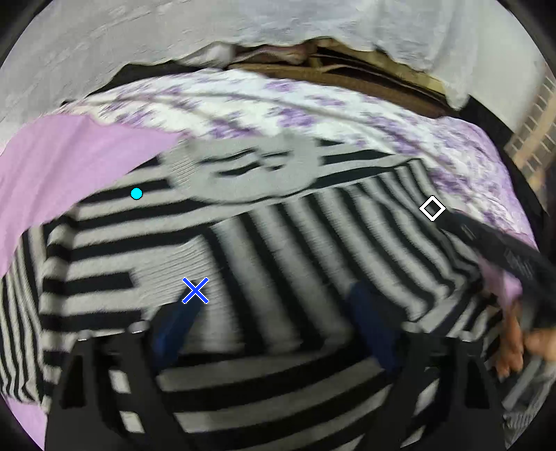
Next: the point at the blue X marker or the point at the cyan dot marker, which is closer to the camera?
the point at the blue X marker
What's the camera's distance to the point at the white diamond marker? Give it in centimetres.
about 18.5 cm
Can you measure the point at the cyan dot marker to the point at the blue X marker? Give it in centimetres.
about 11.4 cm
